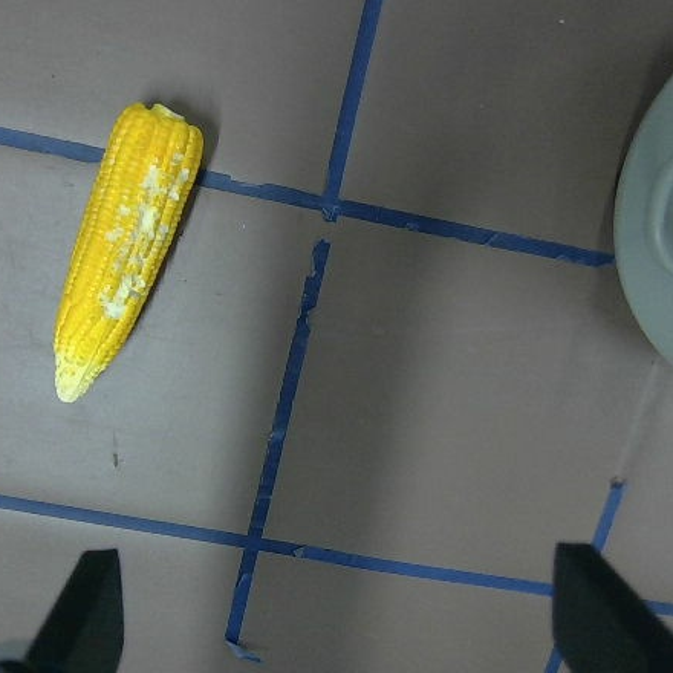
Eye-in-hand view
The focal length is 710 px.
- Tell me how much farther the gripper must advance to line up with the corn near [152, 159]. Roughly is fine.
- I'd say 9 in.
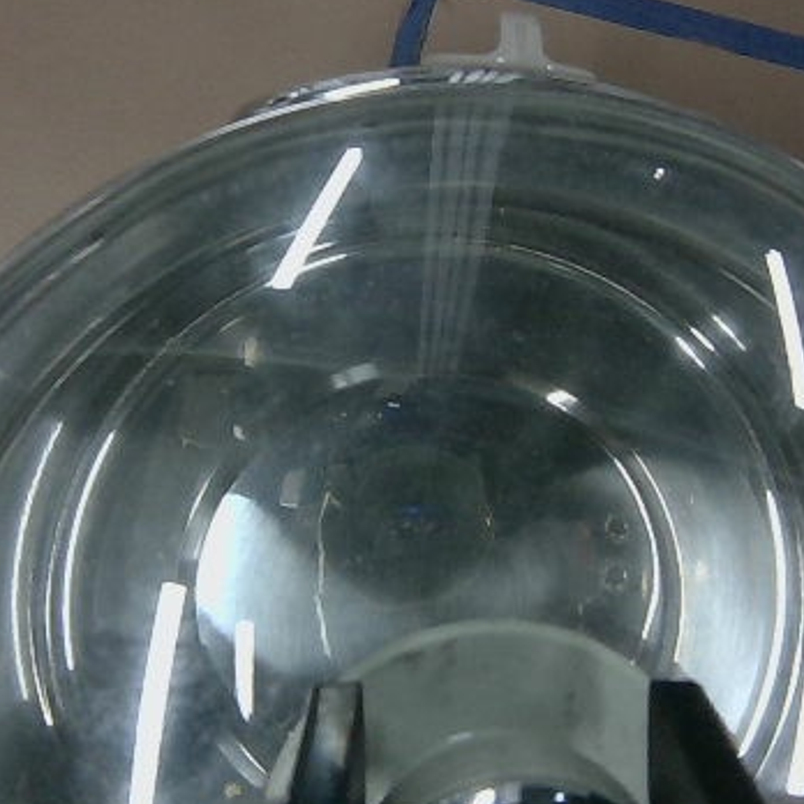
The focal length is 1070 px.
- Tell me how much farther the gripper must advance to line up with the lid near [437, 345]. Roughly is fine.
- I'd say 3 in.
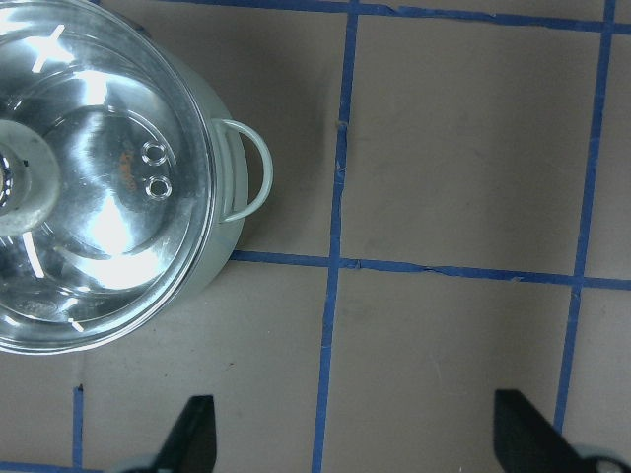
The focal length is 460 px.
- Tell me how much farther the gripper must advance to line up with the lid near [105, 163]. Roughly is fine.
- I'd say 9 in.
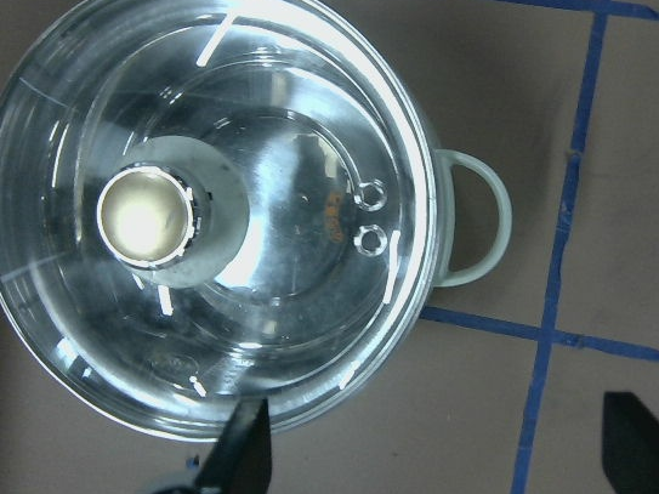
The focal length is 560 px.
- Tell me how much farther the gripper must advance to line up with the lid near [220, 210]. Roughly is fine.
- I'd say 4 in.
